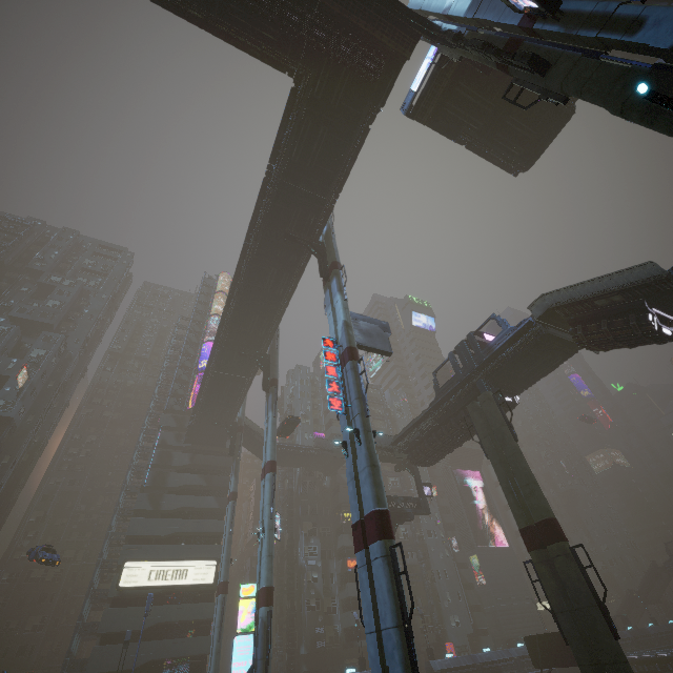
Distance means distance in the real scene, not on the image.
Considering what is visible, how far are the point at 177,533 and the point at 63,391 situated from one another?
32.9 m

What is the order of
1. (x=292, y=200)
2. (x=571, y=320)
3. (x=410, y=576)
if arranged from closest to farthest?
(x=571, y=320) < (x=292, y=200) < (x=410, y=576)

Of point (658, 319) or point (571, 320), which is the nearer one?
point (658, 319)

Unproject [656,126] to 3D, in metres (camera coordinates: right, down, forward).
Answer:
(7.24, -4.75, 7.61)

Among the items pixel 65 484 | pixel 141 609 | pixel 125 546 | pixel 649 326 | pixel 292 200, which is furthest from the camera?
pixel 65 484

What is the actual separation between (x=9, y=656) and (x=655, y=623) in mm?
99066

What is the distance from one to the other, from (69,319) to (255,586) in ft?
191

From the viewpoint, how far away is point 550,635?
90.8ft

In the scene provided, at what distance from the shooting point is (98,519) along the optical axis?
205ft

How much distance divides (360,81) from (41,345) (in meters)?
58.2

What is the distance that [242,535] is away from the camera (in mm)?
79062

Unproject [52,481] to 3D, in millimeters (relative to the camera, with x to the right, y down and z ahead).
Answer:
(-53519, 27205, 63312)

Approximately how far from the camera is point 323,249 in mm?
28203

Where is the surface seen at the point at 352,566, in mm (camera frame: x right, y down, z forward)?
(2317, 32668, 47844)

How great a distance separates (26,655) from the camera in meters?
47.8

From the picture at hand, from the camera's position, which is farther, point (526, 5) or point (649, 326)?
point (649, 326)

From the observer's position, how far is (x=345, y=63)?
66.5ft

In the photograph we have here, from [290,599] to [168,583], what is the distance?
1572 cm

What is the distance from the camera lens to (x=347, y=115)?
74.3 ft

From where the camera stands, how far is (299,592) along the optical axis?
45.2 m

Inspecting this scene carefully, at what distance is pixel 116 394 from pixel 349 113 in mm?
82158

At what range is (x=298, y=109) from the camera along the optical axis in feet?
73.1

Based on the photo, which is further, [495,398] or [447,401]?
[447,401]
